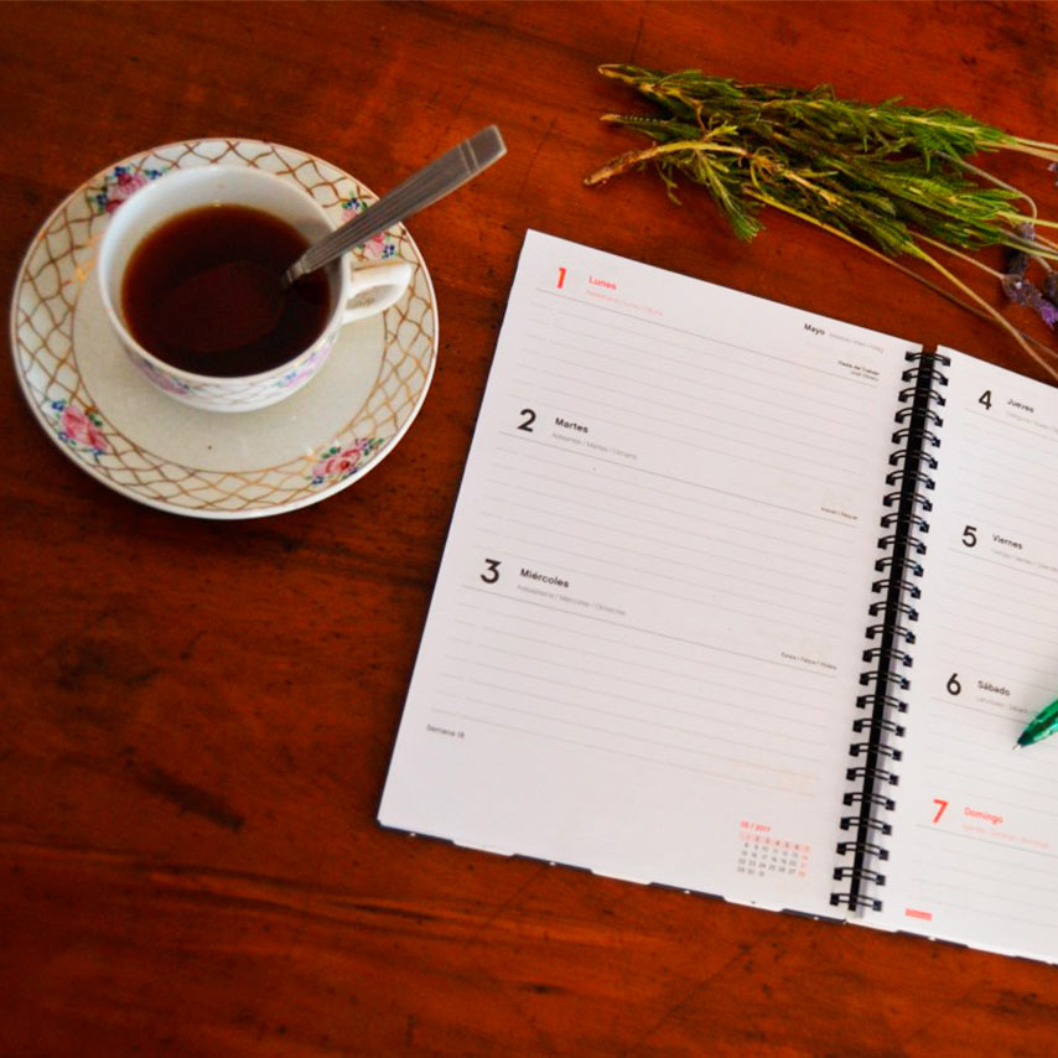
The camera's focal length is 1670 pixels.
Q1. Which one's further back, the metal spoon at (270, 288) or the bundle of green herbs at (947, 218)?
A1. the bundle of green herbs

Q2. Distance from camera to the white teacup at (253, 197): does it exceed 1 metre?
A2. no

